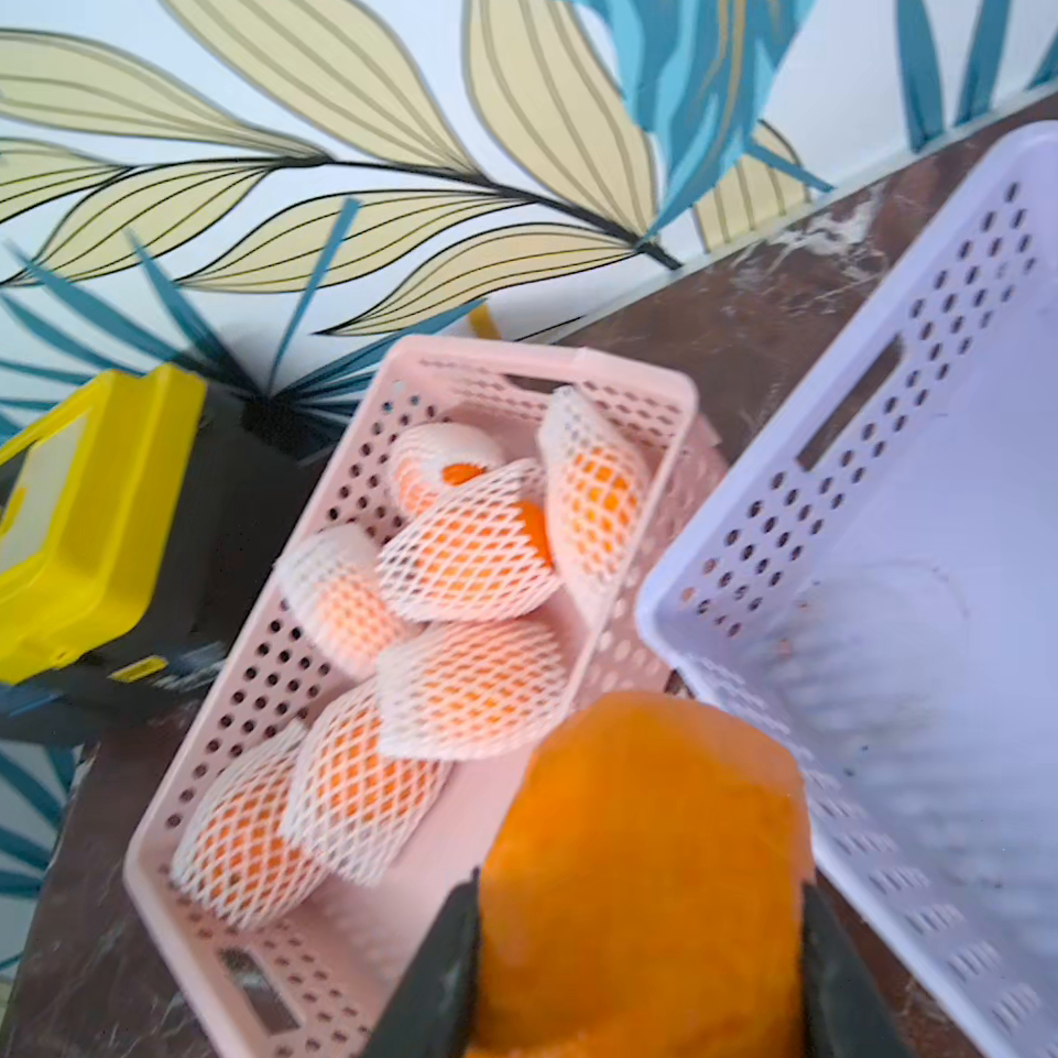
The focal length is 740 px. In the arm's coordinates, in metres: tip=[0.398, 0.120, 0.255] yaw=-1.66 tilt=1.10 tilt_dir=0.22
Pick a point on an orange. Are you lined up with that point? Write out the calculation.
Orange: at (637, 1014)
Going straight down, the gripper lands at: (634, 922)
Gap right in the image ≈ 0.011 m
Gap up in the image ≈ -0.009 m
Image right, in the arm's axes = (cos(yaw), sin(yaw)) = (cos(-1.66), sin(-1.66)) = (-0.089, -0.996)
Image up, in the arm's axes = (-sin(yaw), cos(yaw)) = (0.996, -0.089)
Move = gap right · image right + gap up · image up = 0.011 · (-0.089, -0.996) + (-0.009) · (0.996, -0.089) = (-0.010, -0.010) m
New position = tip + move = (0.398, 0.120) + (-0.010, -0.010) = (0.388, 0.110) m
Length of the move = √((-0.010)² + (-0.010)²) = 0.014 m
Lined up (within 0.02 m)? 0.014 < 0.02, so yes
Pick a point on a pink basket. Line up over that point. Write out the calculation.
Pink basket: at (329, 955)
Going straight down, the gripper lands at: (634, 922)
Gap right in the image ≈ -0.337 m
Gap up in the image ≈ 0.006 m, after correcting for the viewing angle (in raw pixels, the point is below the landing spot)
Image right, in the arm's axes = (cos(yaw), sin(yaw)) = (cos(-1.66), sin(-1.66)) = (-0.089, -0.996)
Image up, in the arm's axes = (-sin(yaw), cos(yaw)) = (0.996, -0.089)
Move = gap right · image right + gap up · image up = -0.337 · (-0.089, -0.996) + 0.006 · (0.996, -0.089) = (0.036, 0.335) m
New position = tip + move = (0.398, 0.120) + (0.036, 0.335) = (0.434, 0.455) m
Length of the move = √(0.036² + 0.335²) = 0.337 m
Lined up to begin with (within 0.02 m)? 0.337 ≥ 0.02, so no
